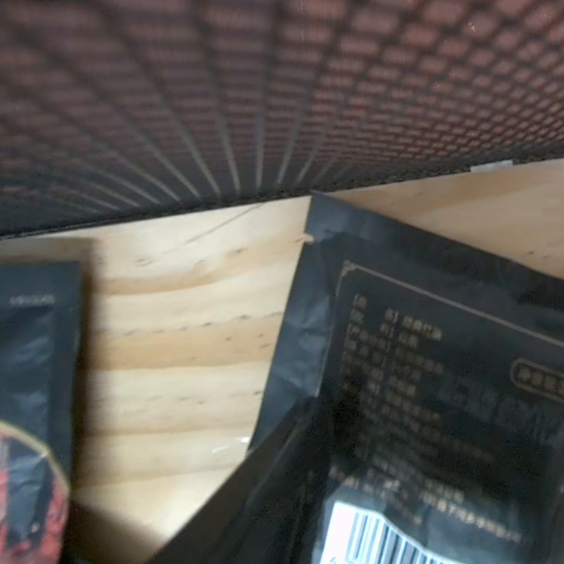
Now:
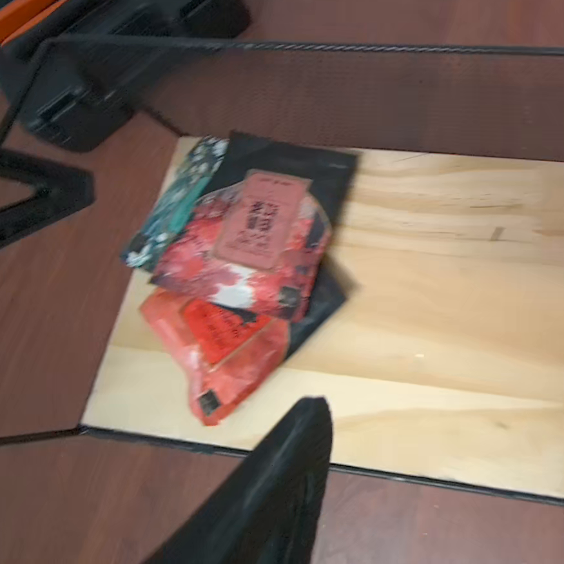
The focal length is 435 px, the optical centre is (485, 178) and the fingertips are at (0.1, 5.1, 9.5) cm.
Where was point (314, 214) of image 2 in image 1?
[3, 456]
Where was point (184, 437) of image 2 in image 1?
out of view
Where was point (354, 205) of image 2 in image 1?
[118, 379]
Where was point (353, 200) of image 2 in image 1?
[111, 365]
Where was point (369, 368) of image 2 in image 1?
out of view
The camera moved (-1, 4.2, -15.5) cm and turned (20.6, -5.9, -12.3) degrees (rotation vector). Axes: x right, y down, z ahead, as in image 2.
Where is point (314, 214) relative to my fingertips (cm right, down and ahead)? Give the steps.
Match in image 1: (3, 456)
Lens distortion: small
Without the rotation = (3, 456) rotated by (-20.6, 5.9, 12.3) degrees = (-96, 545)
Disparity in x = -96 - 314 = -410 px
Pixels from centre = -96 - 485 = -581 px
Depth = (focal length · move right - pixels from centre · move ahead) / disparity = (435 · (-1) - (-581) · (-15.5)) / (-410) = (-435 - 9005.5) / (-410) = -9440.5 / (-410) = 23.0 cm
Right of the camera = (x - centre x) · depth / focal length = (314 - 485) · 23.0 / 435 = -9.0 cm
Down from the camera = (y - centre y) · depth / focal length = (214 - 178) · 23.0 / 435 = 1.9 cm
From the fingertips = (right, down, depth) - fingertips = (-9.0, 1.9, 23.0) - (0.1, 5.1, 9.5) = (-9.1, -3.2, 13.5) cm
Would closing now pinch that exact spot? no
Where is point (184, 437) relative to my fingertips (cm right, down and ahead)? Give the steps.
Match in image 1: out of view, so can't triangulate
Depth by eye ≈ 20.8 cm
Right of the camera ≈ -14.4 cm
Down from the camera ≈ 11.6 cm
From the fingertips = (right, down, depth) - fingertips = (-14.4, 11.6, 20.8) - (0.1, 5.1, 9.5) = (-14.5, 6.5, 11.3) cm
Would closing now pinch that exact spot? no
